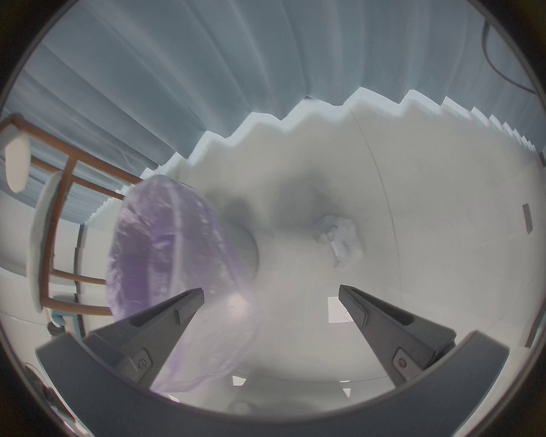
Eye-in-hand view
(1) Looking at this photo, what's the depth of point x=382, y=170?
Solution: Approximately 28.9 cm.
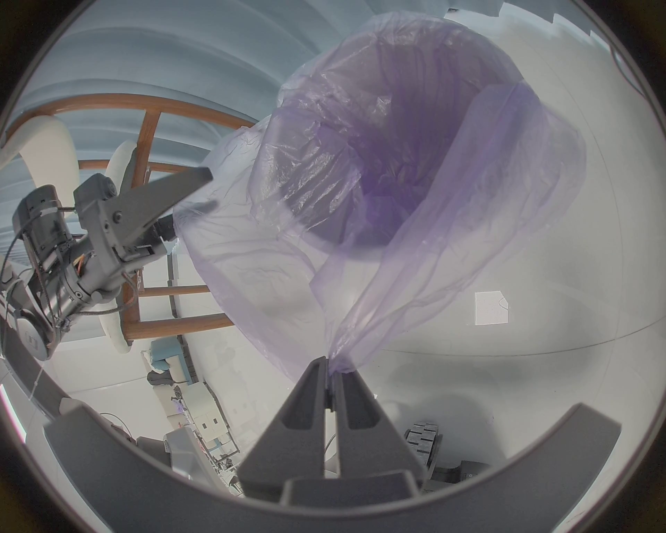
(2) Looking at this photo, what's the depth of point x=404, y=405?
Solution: Approximately 33.4 cm.
